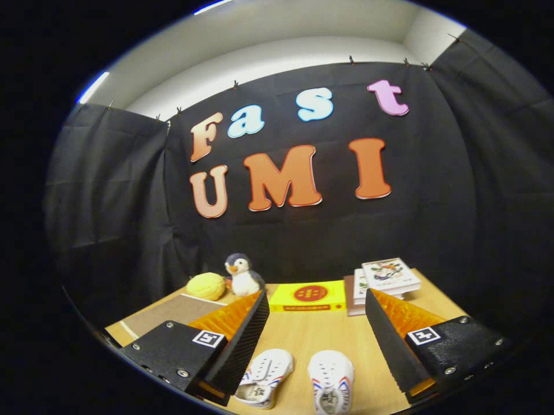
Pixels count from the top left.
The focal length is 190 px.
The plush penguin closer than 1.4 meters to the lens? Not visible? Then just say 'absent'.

yes

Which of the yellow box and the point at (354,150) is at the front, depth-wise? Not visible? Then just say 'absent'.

the yellow box

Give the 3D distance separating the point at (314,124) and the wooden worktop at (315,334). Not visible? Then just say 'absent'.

approx. 0.96 meters

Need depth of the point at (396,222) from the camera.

approx. 0.71 meters

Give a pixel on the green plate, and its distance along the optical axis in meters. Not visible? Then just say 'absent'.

absent

